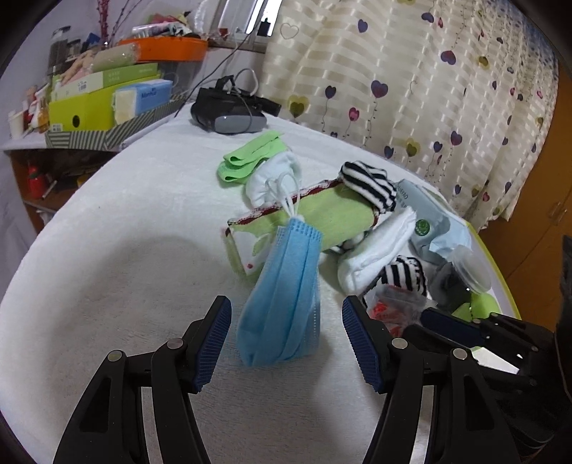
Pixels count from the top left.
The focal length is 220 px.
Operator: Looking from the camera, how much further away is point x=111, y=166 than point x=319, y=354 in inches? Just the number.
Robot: 2.7
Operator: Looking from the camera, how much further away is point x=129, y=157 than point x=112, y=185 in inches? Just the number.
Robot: 1.7
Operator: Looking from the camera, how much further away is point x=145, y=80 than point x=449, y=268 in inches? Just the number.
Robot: 4.2
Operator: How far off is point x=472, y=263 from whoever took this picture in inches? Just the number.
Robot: 7.4
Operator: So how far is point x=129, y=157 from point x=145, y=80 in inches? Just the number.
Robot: 10.3
